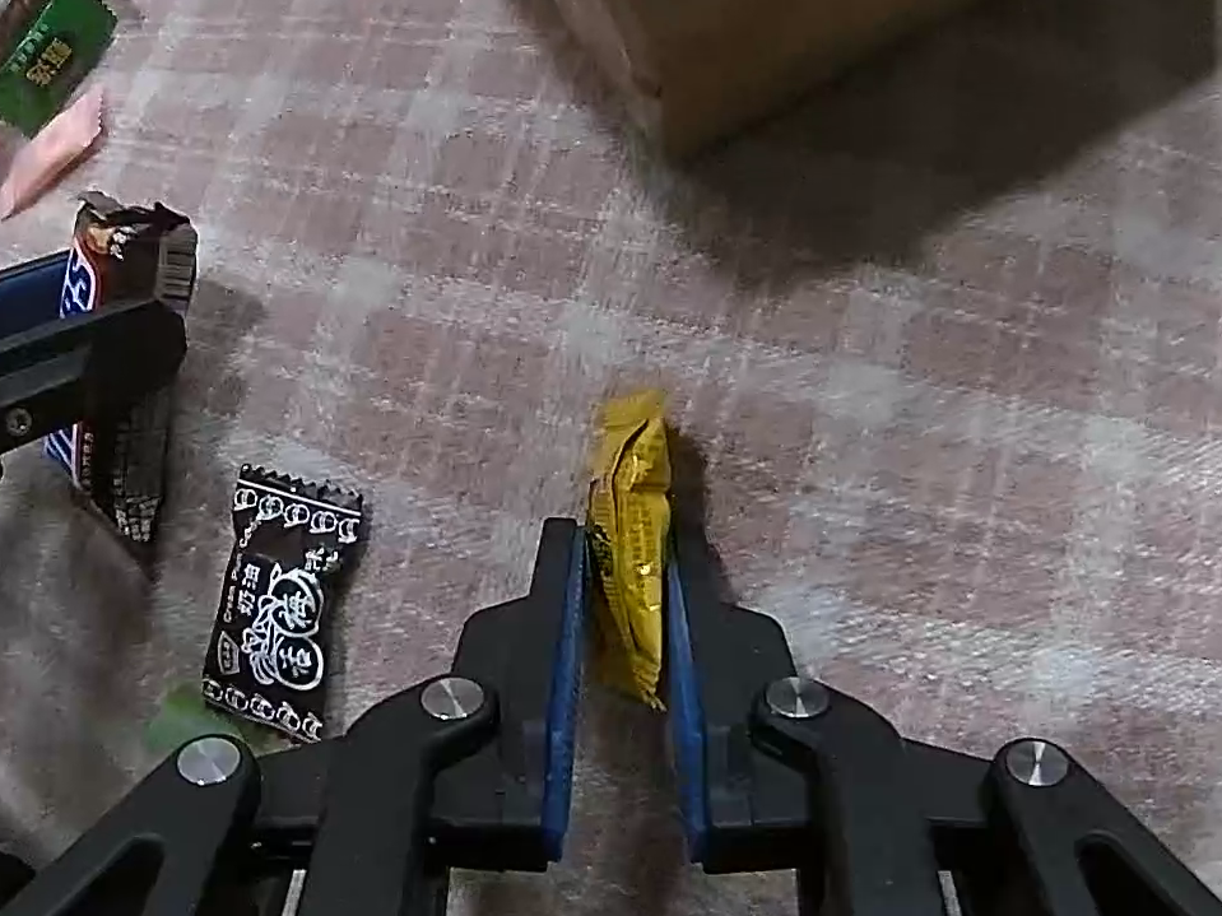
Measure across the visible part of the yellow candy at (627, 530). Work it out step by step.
True size ≈ 4.9 cm
Opposite edges: (619, 689), (635, 393)
Size in the image = √((635 - 619)² + (689 - 393)²) = 296 px
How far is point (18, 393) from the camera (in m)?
0.100
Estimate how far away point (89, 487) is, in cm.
13.3
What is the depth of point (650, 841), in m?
0.115
